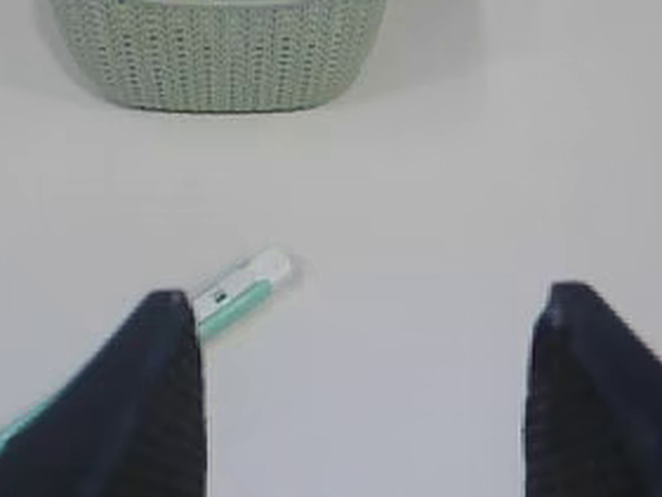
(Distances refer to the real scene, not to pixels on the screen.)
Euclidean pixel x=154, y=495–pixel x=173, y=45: 37.7 cm
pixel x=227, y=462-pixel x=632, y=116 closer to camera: pixel x=227, y=462
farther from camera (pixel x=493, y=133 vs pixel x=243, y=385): pixel x=493, y=133
